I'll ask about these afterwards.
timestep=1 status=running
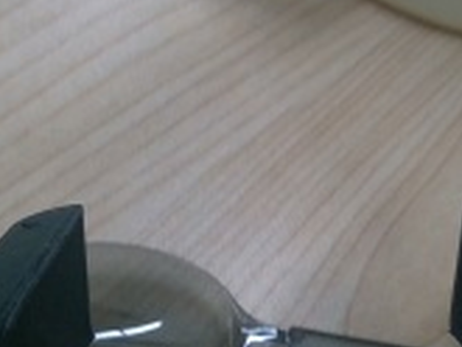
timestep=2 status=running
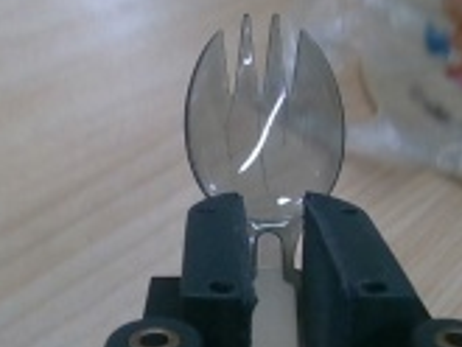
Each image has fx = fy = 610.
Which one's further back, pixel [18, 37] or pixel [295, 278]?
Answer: pixel [18, 37]
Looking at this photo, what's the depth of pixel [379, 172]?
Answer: 0.228 m
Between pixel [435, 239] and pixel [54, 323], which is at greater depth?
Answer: pixel [435, 239]
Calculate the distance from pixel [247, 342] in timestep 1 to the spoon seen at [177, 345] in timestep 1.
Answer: 0.016 m
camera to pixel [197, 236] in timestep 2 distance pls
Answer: 0.092 m
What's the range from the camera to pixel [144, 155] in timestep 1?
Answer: 0.135 m
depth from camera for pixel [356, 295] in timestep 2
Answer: 0.075 m
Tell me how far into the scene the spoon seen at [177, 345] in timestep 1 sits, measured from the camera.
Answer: 0.092 m
